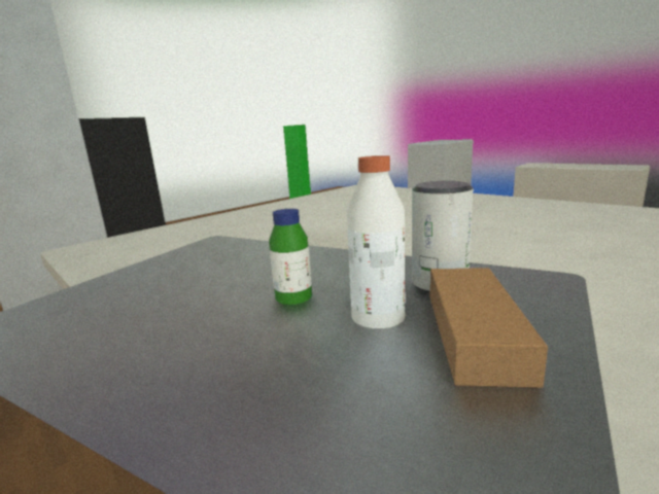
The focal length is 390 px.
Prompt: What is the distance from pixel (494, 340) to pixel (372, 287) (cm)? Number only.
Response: 12.1

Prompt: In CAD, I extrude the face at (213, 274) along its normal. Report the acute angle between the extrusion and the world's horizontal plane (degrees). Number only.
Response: 90

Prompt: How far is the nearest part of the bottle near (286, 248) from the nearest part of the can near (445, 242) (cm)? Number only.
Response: 12.2

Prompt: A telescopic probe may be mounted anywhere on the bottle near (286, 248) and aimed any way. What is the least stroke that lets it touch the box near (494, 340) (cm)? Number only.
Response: 13.7

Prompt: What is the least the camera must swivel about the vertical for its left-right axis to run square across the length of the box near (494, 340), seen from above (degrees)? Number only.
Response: 8

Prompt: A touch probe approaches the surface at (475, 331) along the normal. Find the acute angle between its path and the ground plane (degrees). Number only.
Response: 90

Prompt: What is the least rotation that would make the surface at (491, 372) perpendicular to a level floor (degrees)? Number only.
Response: 0

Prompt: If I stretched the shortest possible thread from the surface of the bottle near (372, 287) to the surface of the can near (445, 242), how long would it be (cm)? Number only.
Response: 4.9

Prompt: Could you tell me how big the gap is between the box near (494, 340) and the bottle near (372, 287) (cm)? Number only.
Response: 3.0

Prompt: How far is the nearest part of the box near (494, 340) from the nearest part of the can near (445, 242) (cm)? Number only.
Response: 0.5

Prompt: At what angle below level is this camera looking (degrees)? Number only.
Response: 17

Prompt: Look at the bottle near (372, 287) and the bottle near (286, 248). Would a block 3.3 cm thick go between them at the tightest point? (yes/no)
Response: yes

